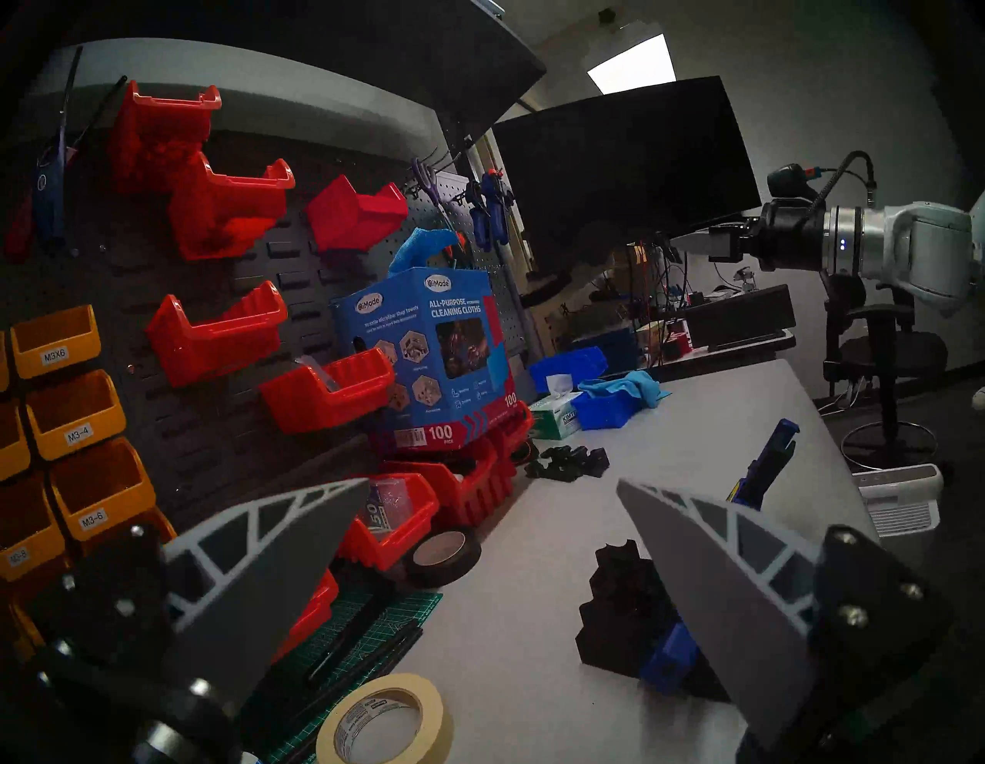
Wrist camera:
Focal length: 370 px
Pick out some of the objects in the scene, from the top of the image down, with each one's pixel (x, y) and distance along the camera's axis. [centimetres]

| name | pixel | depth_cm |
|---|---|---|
| black computer monitor | [589, 178] | 82.3 |
| red plastic bin | [212, 215] | 34.9 |
| red plastic bin | [339, 217] | 54.4 |
| red plastic bin | [247, 333] | 33.7 |
| blue plastic bin | [589, 362] | 92.9 |
| red plastic bin | [298, 401] | 43.0 |
| blue plastic bin | [613, 411] | 80.4 |
| red plastic bin | [468, 501] | 58.4 |
| red plastic bin | [358, 545] | 39.2 |
| black tape roll | [441, 558] | 49.4 |
| red plastic bin | [318, 611] | 31.1 |
| green cutting mat | [262, 720] | 29.1 |
| beige masking tape roll | [431, 744] | 23.2 |

